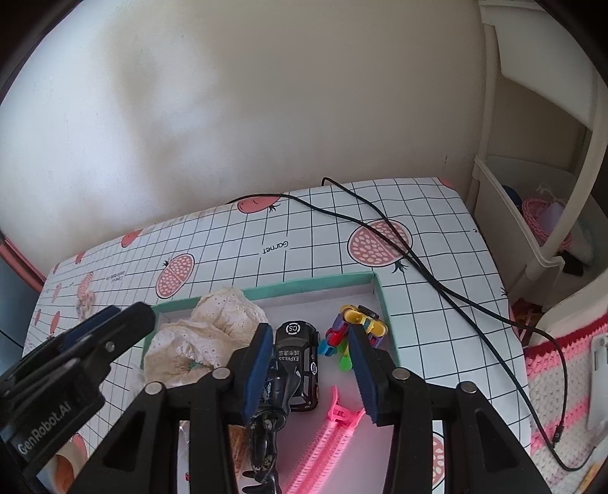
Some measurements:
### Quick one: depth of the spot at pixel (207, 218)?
12.3 inches

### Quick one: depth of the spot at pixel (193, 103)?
9.7 inches

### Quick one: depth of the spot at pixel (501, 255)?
9.5 inches

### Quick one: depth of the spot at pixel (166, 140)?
11.4 inches

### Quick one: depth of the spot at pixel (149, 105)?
9.1 inches

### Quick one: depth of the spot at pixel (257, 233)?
10.7 inches

